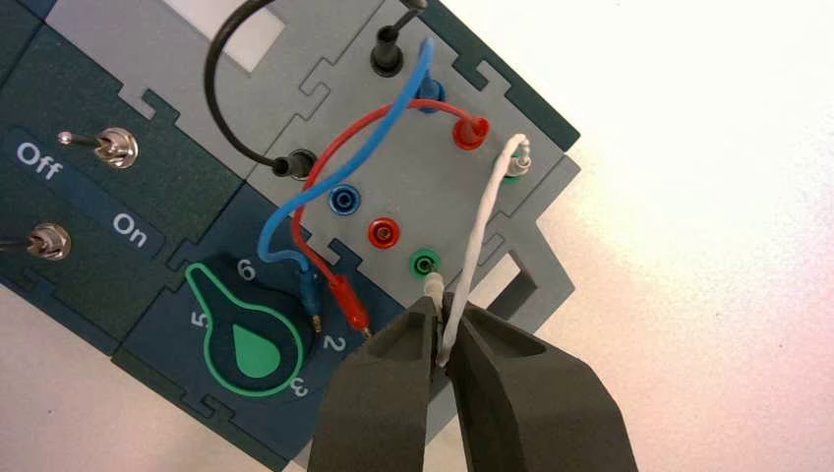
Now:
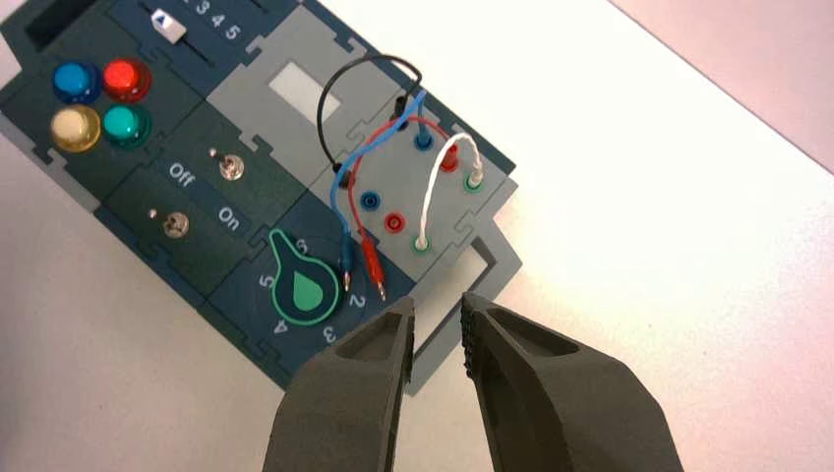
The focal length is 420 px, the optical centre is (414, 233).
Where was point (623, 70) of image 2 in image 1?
out of view
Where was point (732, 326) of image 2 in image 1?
[824, 315]
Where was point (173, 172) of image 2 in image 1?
[24, 157]
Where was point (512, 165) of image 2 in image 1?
[575, 135]
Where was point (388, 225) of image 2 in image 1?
[375, 237]
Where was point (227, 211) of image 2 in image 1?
[125, 219]
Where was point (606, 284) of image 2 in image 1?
[670, 264]
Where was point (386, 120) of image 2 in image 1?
[364, 57]
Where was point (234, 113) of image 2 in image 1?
[101, 49]
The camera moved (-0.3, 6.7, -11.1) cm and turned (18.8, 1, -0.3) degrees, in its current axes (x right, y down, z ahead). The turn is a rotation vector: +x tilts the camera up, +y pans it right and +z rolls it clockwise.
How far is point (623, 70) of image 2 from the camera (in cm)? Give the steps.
Same point in image 1: out of view, so can't triangulate
Depth by eye ≈ 40.1 cm
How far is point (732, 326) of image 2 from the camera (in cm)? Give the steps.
Same point in image 1: (824, 315)
Lens distortion: small
Without the rotation = (824, 315) rotated by (-18.8, -1, 0.3) degrees = (861, 473)
Disparity in y = 473 − 326 = 147 px
Pixels from centre = 473 − 233 = 240 px
Depth = (focal length × move down − pixels from centre × move ahead) / disparity = (420 × 6.7 − 240 × (-11.1)) / 147 = (2814 − (-2664)) / 147 = 5478 / 147 = 37.3 cm
